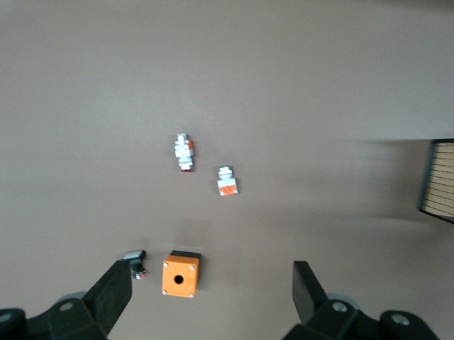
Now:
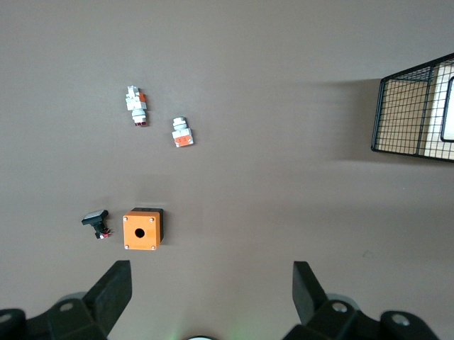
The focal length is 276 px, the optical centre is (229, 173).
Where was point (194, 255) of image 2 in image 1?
[229, 302]
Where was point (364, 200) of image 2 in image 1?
[407, 260]
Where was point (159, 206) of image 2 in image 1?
[197, 251]
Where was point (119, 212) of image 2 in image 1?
[157, 253]
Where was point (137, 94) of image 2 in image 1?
[187, 142]
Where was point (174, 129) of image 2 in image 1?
[220, 178]
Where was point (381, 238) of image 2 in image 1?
[425, 301]
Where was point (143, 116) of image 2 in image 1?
[190, 163]
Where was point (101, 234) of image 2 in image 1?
[138, 275]
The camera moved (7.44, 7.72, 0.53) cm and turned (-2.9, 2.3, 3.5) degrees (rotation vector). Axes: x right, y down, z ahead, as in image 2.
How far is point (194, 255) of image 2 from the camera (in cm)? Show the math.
Match in image 1: (229, 302)
Lens distortion: small
Corrected for the turn = (229, 302) rotated by (2.9, -2.3, -3.5) degrees = (225, 285)
Shift in x = 225 - 194 = 31 px
Pixels from centre = 225 - 229 = -4 px
Depth = (focal length × move right - pixels from centre × move ahead) / shift = (276 × 7.44 - (-4) × 0.53) / 31 = (2053.44 - (-2.12)) / 31 = 2055.56 / 31 = 66.3 cm
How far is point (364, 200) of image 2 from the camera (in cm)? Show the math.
Match in image 1: (407, 260)
Lens distortion: small
Corrected for the turn = (407, 260) rotated by (2.9, -2.3, -3.5) degrees = (394, 233)
Shift in y = 233 - 200 = 33 px
Pixels from centre = 233 - 173 = 60 px
Depth = (focal length × move down - pixels from centre × move ahead) / shift = (276 × 7.72 - 60 × 0.53) / 33 = (2130.72 - 31.8) / 33 = 2098.92 / 33 = 63.6 cm
